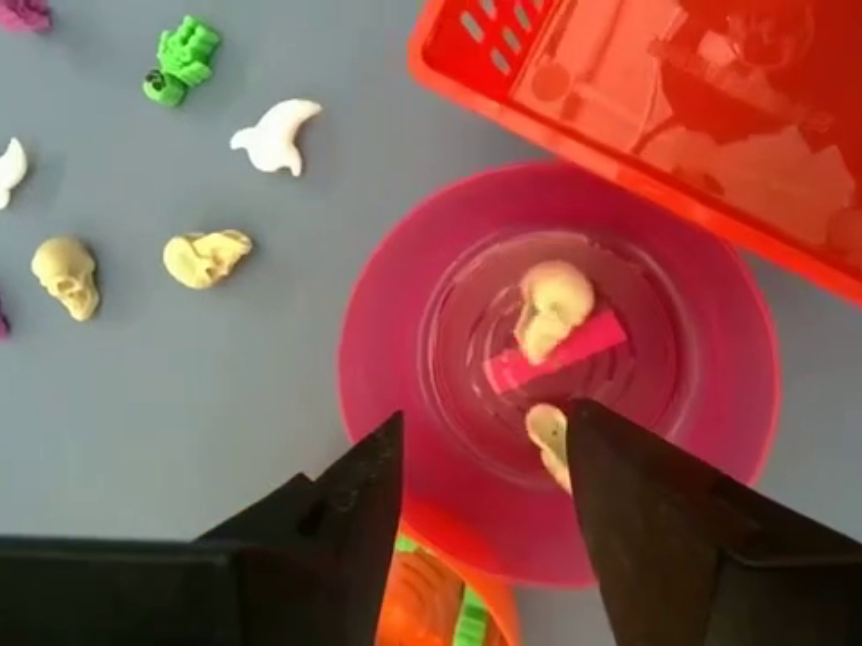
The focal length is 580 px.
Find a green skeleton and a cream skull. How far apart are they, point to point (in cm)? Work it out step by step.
Green skeleton: at (187, 45), depth ≈ 21.5 cm
Cream skull: at (63, 266), depth ≈ 23.8 cm
Gap across the image ≈ 10.0 cm
Depth gap = 23.8 - 21.5 = 2.3 cm
Distance = sqrt(gap across the image^2 + depth gap^2) = sqrt(10.0^2 + 2.3^2) = 10.3 cm
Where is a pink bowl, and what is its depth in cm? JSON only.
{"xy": [686, 377], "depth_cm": 18.5}
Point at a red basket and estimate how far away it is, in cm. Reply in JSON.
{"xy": [778, 113], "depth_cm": 17.1}
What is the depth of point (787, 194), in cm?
17.3
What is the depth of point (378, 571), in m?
0.080
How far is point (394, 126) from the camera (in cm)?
20.7
